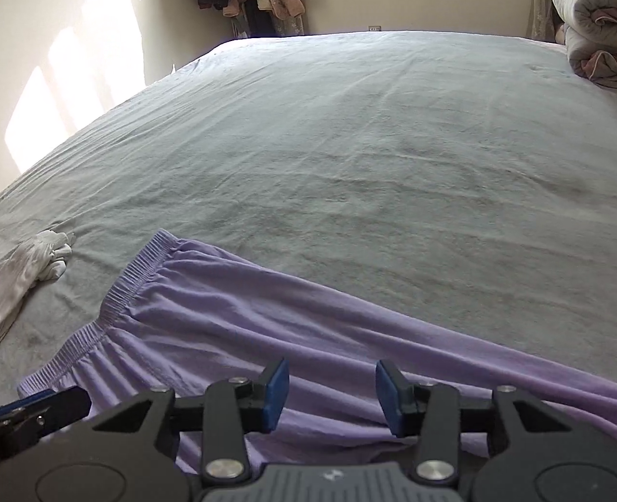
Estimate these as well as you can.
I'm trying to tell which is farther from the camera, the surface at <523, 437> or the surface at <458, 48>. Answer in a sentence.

Comparing how far the surface at <523, 437> and the surface at <458, 48> are from the camera, the farther is the surface at <458, 48>.

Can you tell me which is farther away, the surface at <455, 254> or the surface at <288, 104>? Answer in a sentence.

Of the surface at <455, 254> and the surface at <288, 104>, the camera is farther from the surface at <288, 104>.

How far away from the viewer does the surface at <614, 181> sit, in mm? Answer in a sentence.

The camera is separated from the surface at <614, 181> by 297 mm.

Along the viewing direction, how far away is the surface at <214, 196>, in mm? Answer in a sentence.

Seen from the camera, the surface at <214, 196> lies at a depth of 412 mm.

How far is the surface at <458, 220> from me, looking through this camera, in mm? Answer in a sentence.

The estimated depth of the surface at <458, 220> from the camera is 298 mm.

